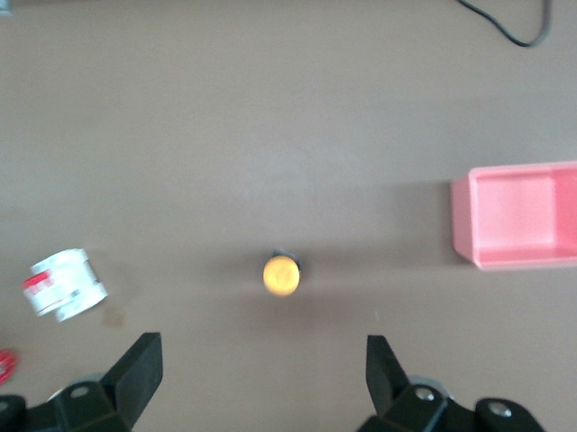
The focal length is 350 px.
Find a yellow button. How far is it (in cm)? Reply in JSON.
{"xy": [281, 274], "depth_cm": 37.5}
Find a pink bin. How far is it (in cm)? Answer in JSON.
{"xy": [514, 211], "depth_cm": 45.0}
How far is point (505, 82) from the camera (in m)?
0.447
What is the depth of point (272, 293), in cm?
46.8
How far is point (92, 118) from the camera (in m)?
0.471
